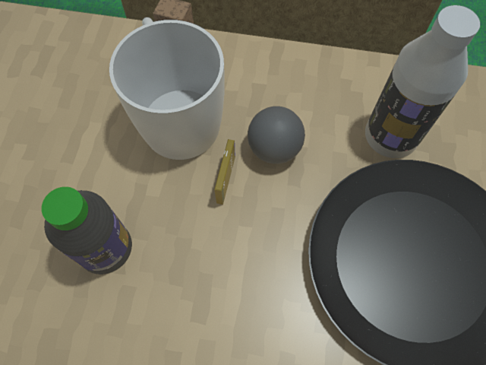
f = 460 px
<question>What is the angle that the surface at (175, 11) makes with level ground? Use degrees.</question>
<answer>0°.</answer>
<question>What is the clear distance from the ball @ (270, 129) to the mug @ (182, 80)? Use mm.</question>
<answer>29 mm.</answer>
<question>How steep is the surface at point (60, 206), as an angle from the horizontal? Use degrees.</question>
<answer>0°.</answer>
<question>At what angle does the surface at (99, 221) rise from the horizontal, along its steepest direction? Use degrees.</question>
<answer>59°.</answer>
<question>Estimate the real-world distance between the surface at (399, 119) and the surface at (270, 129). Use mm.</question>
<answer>116 mm.</answer>
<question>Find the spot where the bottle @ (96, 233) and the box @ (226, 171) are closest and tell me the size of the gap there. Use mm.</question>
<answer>88 mm.</answer>
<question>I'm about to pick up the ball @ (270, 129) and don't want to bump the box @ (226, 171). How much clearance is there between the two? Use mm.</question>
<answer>14 mm.</answer>
